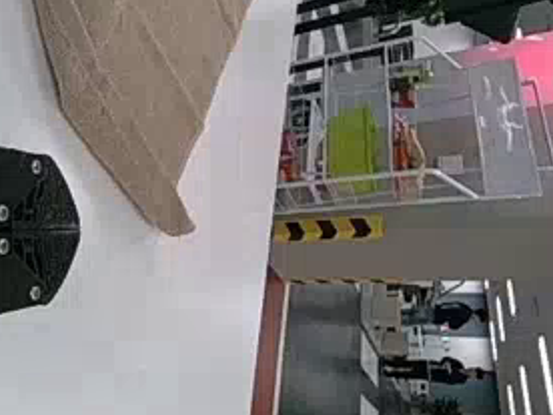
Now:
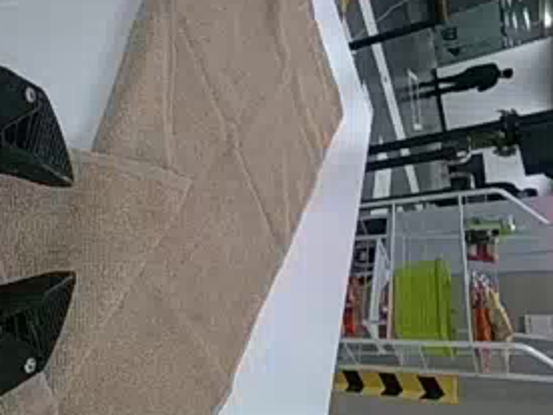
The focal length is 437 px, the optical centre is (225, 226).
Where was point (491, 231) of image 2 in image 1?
[412, 78]
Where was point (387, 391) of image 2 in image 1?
[324, 235]
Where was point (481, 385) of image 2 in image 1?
[401, 219]
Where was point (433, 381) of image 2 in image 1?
[362, 221]
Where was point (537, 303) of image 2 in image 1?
[448, 146]
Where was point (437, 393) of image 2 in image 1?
[365, 231]
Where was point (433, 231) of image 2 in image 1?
[362, 85]
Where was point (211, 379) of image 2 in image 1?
[188, 113]
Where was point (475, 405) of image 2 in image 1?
[396, 237]
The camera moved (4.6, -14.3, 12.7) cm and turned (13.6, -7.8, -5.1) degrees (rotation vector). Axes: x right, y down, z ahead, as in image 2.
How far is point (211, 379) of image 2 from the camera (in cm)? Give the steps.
In image 1: (188, 113)
Lens distortion: small
Corrected for the turn = (188, 113) rotated by (-13.6, 7.8, 5.1) degrees = (253, 219)
Shift in y = 219 - 379 = -160 px
Pixels from centre = 219 - 226 = -7 px
Depth = (focal length * move down - pixels from centre * move ahead) / shift = (437 * (-14.3) - (-7) * 12.7) / (-160) = (-6249.1 - (-88.9)) / (-160) = -6160.2 / (-160) = 38.5 cm
